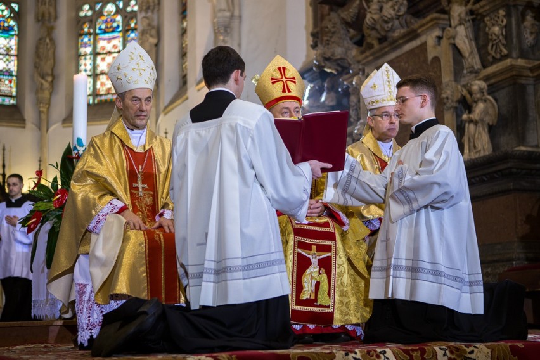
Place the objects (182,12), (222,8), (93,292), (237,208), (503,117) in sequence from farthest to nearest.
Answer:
(182,12)
(222,8)
(503,117)
(93,292)
(237,208)

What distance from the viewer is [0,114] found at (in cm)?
2014

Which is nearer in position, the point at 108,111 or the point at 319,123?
the point at 319,123

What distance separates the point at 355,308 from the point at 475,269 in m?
0.76

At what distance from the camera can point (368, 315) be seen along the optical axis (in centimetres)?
475

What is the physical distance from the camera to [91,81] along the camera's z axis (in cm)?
2039

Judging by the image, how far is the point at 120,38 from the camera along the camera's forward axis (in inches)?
806

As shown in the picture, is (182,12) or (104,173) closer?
(104,173)

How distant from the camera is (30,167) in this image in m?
20.0

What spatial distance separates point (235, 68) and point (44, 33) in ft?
58.0

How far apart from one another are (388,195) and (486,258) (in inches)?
114

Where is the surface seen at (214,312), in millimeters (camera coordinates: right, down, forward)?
(-268, 639, 3684)

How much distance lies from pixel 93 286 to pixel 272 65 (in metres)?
1.96

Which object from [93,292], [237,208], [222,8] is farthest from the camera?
[222,8]

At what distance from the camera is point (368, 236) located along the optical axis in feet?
17.3

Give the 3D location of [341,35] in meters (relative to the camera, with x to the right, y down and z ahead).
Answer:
(0.93, -1.88, 9.89)

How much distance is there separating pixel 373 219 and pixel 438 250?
0.88m

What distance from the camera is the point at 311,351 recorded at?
11.5 ft

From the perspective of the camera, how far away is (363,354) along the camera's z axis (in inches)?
141

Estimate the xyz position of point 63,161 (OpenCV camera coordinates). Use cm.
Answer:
(-148, -13, 546)

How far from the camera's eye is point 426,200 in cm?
425

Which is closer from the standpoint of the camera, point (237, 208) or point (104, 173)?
point (237, 208)

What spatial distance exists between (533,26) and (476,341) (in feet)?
13.1
